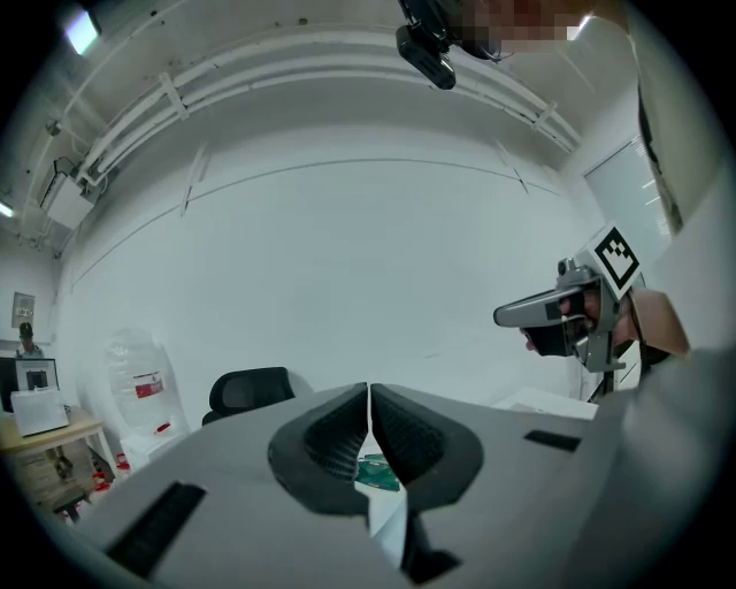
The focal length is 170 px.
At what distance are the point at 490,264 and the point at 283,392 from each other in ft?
3.76

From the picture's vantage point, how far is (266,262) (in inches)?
28.39

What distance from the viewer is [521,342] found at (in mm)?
770

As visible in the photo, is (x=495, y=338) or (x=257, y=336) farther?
(x=495, y=338)

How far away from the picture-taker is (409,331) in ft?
2.38

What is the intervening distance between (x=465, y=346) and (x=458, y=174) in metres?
1.08

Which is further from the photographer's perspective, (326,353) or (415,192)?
(415,192)

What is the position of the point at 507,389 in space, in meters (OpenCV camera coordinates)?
(0.745, 0.503, 0.713)

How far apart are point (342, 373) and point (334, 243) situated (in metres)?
0.57

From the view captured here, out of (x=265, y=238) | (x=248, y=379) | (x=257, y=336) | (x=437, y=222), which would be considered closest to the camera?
(x=248, y=379)

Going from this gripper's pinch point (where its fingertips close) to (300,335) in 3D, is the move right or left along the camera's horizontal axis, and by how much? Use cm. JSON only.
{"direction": "left", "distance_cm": 28.6}

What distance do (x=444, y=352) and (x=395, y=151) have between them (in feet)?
4.00

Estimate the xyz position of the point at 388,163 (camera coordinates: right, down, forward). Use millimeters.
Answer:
(120, -791, 896)

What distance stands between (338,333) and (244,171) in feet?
3.69

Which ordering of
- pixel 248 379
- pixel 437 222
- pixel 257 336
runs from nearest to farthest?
pixel 248 379, pixel 257 336, pixel 437 222

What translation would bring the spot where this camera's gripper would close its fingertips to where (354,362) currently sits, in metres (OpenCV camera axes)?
(-0.062, 0.223, 0.571)

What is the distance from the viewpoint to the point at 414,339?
721mm

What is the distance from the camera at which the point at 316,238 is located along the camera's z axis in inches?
30.06

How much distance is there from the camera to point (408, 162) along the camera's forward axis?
3.005 ft

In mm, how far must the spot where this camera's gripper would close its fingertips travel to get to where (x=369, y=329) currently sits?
609

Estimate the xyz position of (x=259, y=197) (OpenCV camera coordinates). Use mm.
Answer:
(-588, -532, 778)

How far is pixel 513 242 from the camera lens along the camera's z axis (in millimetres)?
889

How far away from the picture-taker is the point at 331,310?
2.337 feet

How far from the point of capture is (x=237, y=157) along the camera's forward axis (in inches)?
32.82

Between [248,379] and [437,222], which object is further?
[437,222]

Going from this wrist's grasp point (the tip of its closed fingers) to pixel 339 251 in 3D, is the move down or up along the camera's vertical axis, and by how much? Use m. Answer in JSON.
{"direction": "up", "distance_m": 0.252}

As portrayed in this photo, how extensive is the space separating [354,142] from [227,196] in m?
0.86
